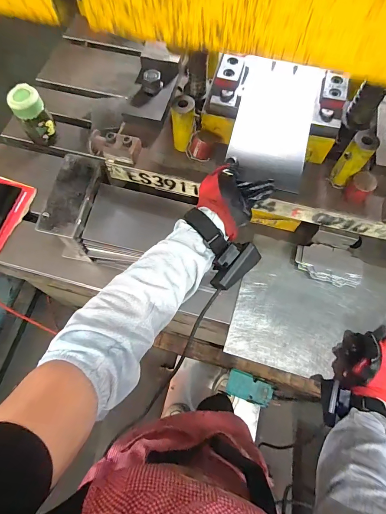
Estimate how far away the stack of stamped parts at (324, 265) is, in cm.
62.1
